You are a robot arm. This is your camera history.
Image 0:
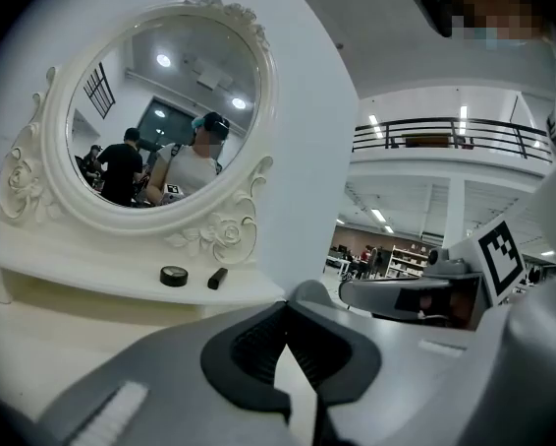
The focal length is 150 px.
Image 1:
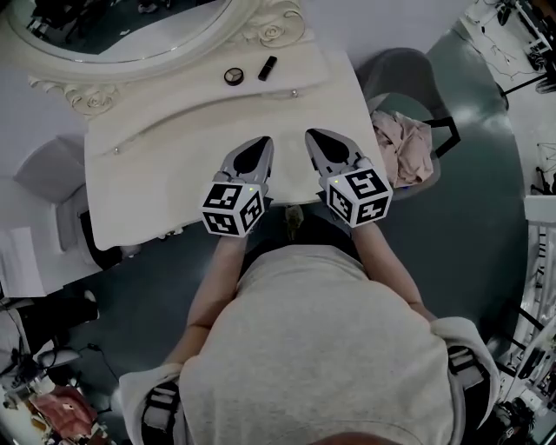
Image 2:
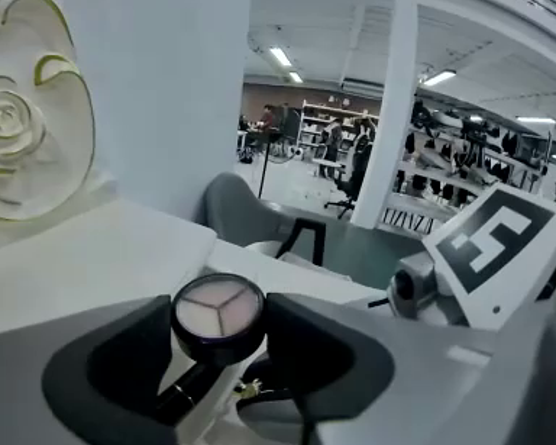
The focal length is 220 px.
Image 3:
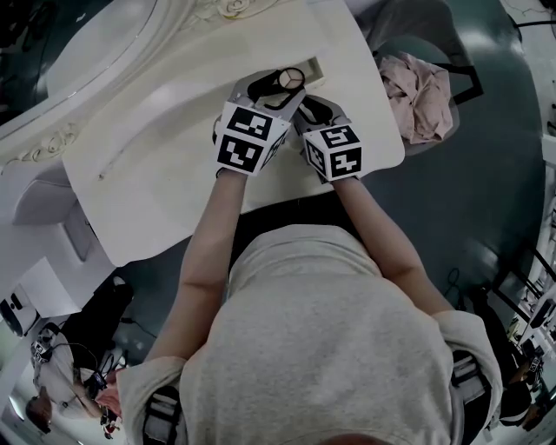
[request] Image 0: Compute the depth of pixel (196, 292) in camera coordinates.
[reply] 0.22 m.
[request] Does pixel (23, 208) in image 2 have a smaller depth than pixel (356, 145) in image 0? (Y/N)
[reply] Y.
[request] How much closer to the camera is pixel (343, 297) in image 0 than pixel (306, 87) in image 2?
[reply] 3.76 m.
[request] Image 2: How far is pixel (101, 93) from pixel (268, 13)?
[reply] 3.50 m.
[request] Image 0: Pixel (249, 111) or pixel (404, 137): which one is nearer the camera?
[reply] Pixel (249, 111).
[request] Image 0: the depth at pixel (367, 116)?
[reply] 3.22 m.
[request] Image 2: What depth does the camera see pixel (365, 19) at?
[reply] 2.15 m.
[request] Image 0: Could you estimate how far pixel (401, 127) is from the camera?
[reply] 2.31 m.
